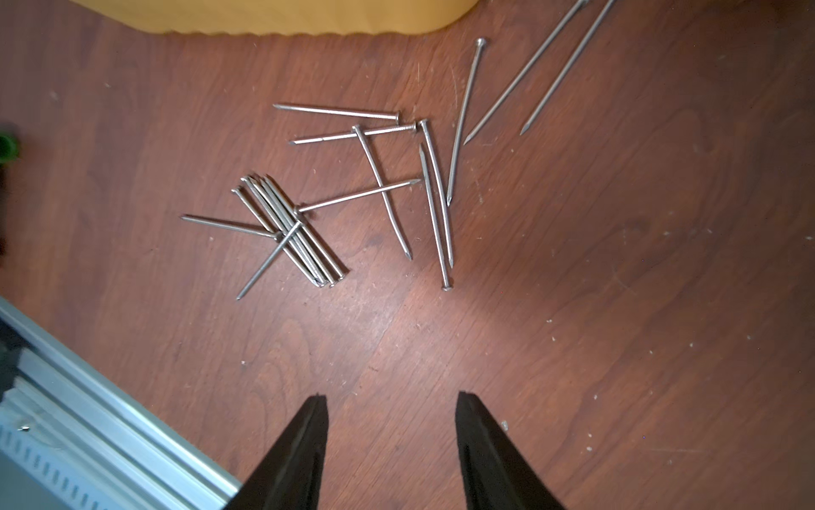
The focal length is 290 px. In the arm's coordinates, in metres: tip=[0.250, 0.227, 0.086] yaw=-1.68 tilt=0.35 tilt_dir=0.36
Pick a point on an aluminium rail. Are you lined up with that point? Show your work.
Aluminium rail: pixel (88, 419)
Spot straight below the gripper: (415, 321)
Gap right in the picture: about -0.266 m
Gap up in the picture: about -0.102 m
Picture right, in the arm's axes = (cos(yaw), sin(yaw)) = (cos(-1.68), sin(-1.68)) = (-0.109, -0.994)
Picture up, in the arm's axes = (-sin(yaw), cos(yaw)) = (0.994, -0.109)
Move = gap right * picture right + gap up * picture up = -0.266 * (-0.109, -0.994) + (-0.102) * (0.994, -0.109) = (-0.072, 0.276) m
Goal = tip + move = (0.250, 0.227) + (-0.072, 0.276) = (0.178, 0.503) m
Distance to move = sqrt((-0.072)^2 + 0.276^2) = 0.285 m
Lined up (within 0.02 m)? 0.285 >= 0.02, so no
